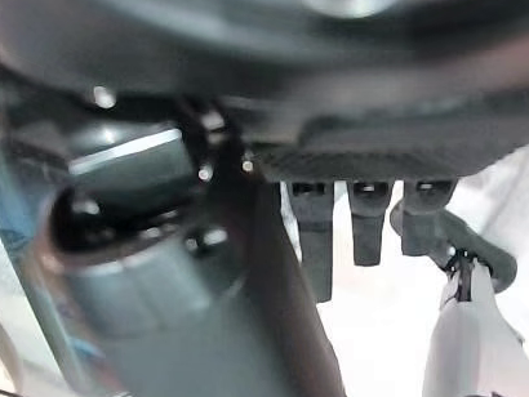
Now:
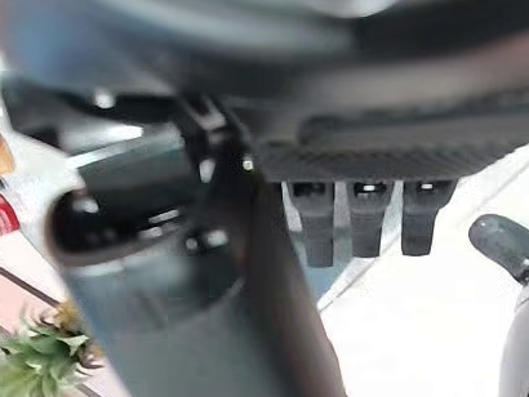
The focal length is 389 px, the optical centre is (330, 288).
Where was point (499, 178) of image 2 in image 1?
hidden
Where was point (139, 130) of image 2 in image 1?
moved
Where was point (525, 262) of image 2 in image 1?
[451, 251]
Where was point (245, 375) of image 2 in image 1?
on the gripper
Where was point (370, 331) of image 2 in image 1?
hidden
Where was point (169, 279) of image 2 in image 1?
moved
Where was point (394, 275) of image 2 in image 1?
hidden
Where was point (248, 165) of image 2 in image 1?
on the gripper
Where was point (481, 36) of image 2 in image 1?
on the gripper
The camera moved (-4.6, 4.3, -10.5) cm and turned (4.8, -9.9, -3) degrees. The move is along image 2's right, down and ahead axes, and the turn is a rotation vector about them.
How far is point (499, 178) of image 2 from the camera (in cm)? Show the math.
Match in image 1: hidden, so can't triangulate
Depth by eye ≈ 60.8 cm
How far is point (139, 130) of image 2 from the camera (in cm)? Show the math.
Match in image 1: it moved, so can't triangulate
Depth by eye ≈ 5.4 cm
